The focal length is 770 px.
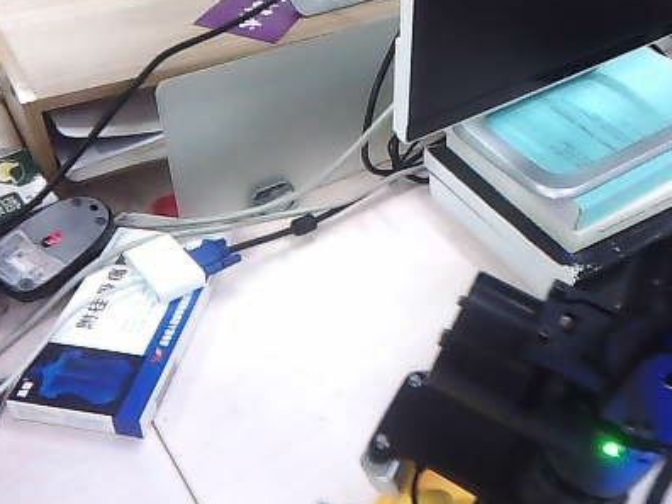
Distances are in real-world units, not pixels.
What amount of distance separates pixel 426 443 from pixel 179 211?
1.209 feet

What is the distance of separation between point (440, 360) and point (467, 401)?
0.023m

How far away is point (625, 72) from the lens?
0.750 meters

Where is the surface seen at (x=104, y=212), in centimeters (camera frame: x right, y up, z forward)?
(-19.8, 3.4, 68.7)

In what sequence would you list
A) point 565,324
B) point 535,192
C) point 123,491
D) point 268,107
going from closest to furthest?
point 565,324 < point 123,491 < point 535,192 < point 268,107

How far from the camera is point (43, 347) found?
609 millimetres

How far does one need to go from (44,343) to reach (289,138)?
0.888 feet

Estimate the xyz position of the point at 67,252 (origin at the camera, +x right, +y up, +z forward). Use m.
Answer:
(-0.218, 0.001, 0.659)

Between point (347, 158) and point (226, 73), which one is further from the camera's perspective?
point (347, 158)

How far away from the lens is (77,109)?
67.4cm

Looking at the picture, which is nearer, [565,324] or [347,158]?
[565,324]

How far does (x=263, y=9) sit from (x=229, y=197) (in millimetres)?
187

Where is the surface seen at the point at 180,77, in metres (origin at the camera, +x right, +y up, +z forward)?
(-0.123, 0.139, 0.623)

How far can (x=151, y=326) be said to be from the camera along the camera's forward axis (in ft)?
2.037

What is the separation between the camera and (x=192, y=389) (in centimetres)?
60.6

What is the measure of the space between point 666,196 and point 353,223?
0.948 feet

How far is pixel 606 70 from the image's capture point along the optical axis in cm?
75.1

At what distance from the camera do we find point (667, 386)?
0.922ft

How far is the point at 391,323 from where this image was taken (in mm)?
648

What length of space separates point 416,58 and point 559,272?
0.799 feet

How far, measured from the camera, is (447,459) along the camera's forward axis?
1.376ft

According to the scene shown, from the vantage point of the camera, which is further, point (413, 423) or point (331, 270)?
point (331, 270)

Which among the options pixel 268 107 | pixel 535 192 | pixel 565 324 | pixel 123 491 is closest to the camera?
pixel 565 324
